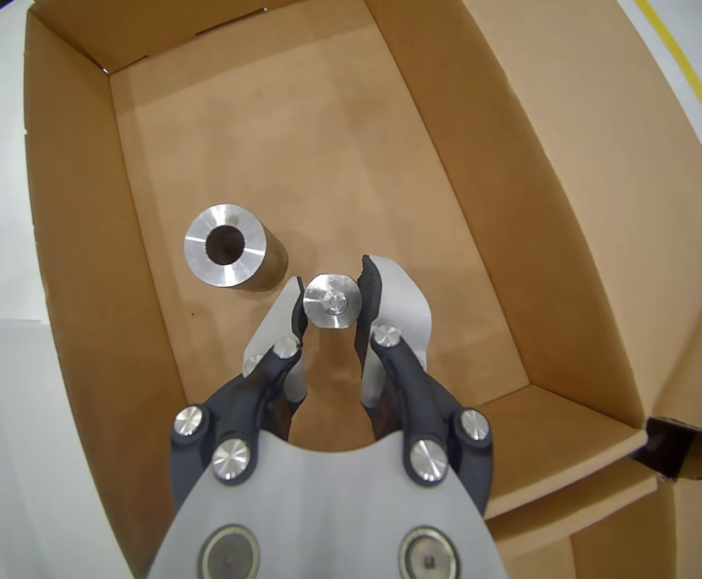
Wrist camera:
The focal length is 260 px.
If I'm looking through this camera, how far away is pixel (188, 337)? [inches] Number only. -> 6.4
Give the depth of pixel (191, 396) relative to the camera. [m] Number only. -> 0.159
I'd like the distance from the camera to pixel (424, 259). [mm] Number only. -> 161
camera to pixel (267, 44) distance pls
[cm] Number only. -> 18.3
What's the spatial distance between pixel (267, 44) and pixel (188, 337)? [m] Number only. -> 0.213
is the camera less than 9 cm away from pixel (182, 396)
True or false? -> False.
